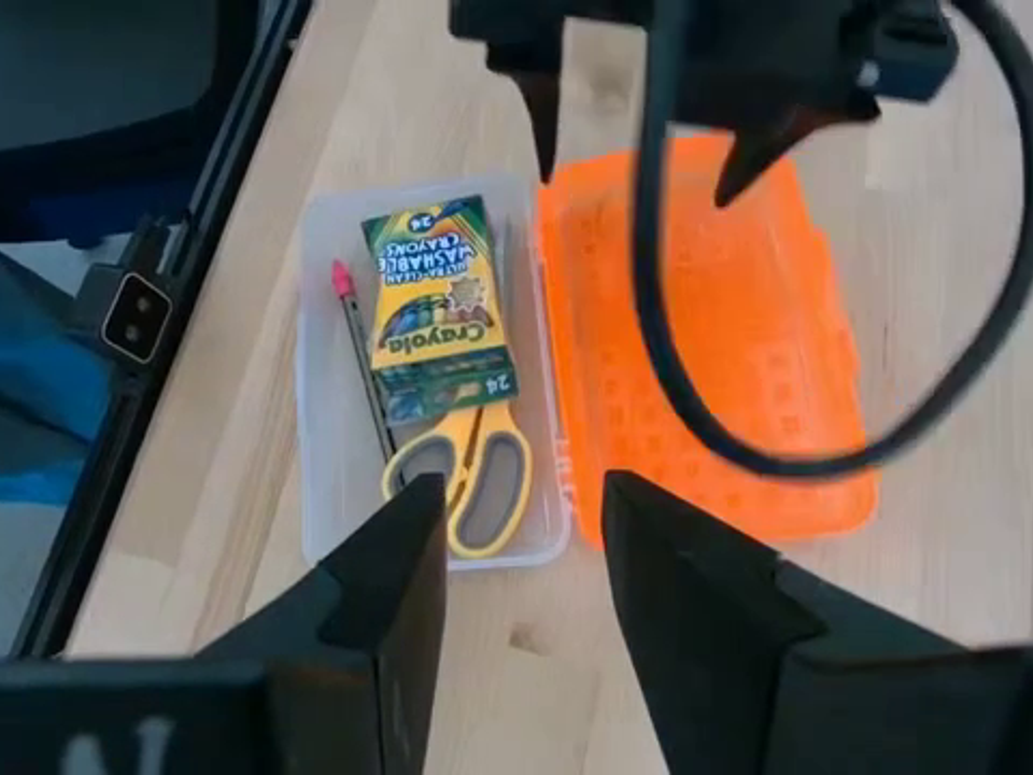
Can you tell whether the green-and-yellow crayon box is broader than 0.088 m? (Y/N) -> N
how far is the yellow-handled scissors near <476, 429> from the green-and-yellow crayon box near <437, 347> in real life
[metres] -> 0.049 m
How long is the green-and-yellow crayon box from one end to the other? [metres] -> 0.116 m
